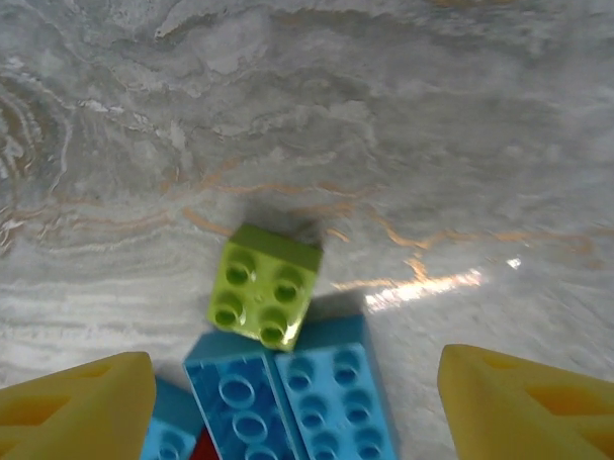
(1) If the camera image were accidentally flipped horizontally twice, which side of the gripper would the light blue brick @ (176, 419) be on, right or left?
[a] left
[b] right
Solution: a
(2) Sweeping sideways from the photo's centre, which direction gets you to the light blue brick @ (176, 419) before you hit the edge, right or left?
[a] right
[b] left
Solution: b
